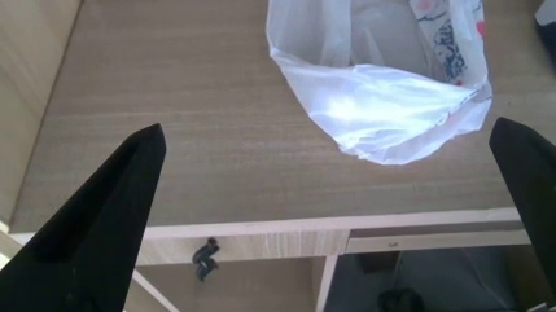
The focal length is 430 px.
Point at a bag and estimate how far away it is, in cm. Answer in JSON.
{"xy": [377, 25], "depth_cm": 52.0}
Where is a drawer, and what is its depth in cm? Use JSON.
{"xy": [319, 242], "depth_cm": 48.7}
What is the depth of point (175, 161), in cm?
42.2
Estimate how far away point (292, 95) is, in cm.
46.9
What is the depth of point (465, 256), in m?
1.09
